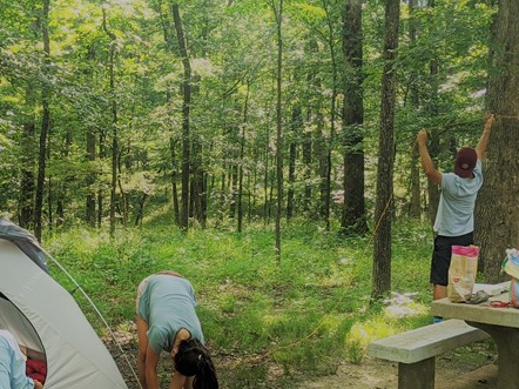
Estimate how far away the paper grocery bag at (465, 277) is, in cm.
436.7
